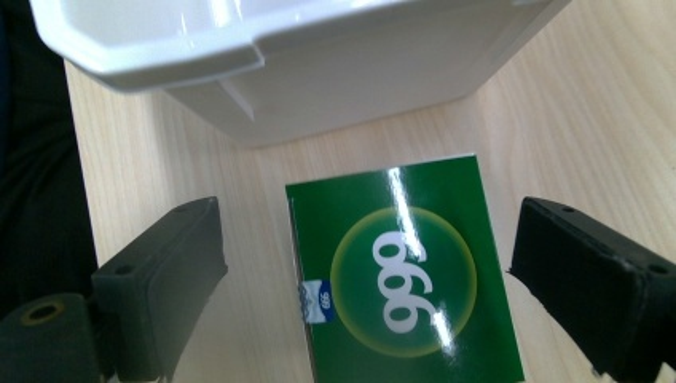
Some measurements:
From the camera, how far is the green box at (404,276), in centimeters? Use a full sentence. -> The depth of the green box at (404,276) is 12.9 cm.
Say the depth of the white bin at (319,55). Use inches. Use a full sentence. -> Measured from the camera, the white bin at (319,55) is 4.4 in away.
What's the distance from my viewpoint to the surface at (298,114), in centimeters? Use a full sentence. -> The surface at (298,114) is at a depth of 16.5 cm.
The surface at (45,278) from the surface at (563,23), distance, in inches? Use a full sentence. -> The estimated distance from the surface at (563,23) to the surface at (45,278) is 16.9 in.
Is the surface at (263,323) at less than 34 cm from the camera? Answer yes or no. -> Yes
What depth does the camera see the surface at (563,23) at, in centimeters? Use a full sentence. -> From the lens, the surface at (563,23) is about 22.2 cm away.
